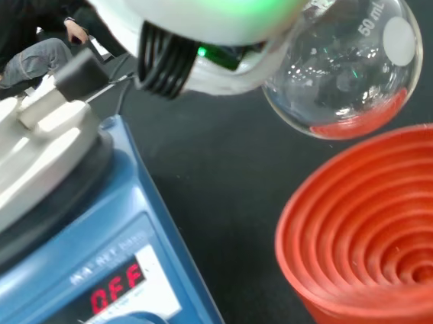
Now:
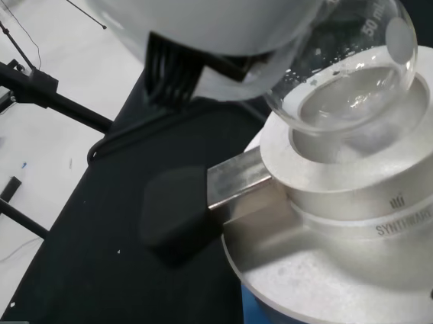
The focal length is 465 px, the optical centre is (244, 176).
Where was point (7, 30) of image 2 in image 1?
out of view
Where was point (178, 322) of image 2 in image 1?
out of view
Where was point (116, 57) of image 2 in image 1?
out of view
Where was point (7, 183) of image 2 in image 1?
out of view
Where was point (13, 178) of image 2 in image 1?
out of view
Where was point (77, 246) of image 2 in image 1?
out of view
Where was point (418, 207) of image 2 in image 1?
out of view
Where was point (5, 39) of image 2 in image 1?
out of view
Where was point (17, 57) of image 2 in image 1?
out of view
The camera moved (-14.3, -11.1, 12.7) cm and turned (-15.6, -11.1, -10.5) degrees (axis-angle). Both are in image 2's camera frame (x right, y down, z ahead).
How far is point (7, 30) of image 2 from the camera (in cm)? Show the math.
In image 1: out of view, so can't triangulate
Depth ≈ 363.4 cm
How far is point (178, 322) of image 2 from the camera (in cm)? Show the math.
In image 1: out of view, so can't triangulate
Depth ≈ 30.0 cm
